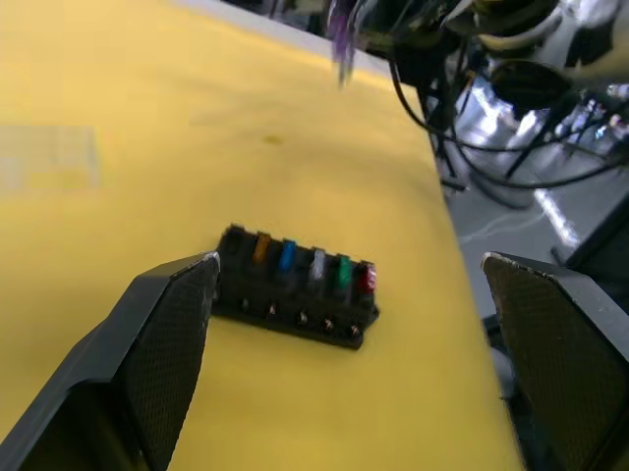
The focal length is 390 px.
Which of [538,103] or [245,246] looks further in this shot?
[538,103]

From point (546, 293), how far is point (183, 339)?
0.237ft

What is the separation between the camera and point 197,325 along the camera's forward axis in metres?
0.085

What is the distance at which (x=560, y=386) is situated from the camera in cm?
7.0

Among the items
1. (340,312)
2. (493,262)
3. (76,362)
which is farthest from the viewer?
(340,312)

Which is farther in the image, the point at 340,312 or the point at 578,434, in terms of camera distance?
the point at 340,312

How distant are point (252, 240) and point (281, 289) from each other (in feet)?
0.110

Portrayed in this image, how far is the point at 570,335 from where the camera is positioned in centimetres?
6.8

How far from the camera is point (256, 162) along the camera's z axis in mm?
313

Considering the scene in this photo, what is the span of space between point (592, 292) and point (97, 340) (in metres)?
0.086

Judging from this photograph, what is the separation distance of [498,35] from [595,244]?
0.228 m

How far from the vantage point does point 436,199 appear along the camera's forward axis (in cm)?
36.6

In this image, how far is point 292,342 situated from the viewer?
0.210 m

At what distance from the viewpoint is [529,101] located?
0.337m

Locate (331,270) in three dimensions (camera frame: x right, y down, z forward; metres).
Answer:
(0.009, 0.017, 0.208)

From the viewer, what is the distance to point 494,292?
0.099 metres

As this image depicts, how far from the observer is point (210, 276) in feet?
0.313

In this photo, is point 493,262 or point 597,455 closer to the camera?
point 597,455

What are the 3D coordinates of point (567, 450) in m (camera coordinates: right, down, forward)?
(0.045, 0.038, 0.069)

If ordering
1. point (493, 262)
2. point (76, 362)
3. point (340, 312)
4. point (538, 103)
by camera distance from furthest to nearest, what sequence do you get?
1. point (538, 103)
2. point (340, 312)
3. point (493, 262)
4. point (76, 362)

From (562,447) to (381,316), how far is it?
0.554ft

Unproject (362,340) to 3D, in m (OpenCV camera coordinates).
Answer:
(0.025, 0.054, 0.206)

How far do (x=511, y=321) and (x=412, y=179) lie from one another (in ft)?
0.996
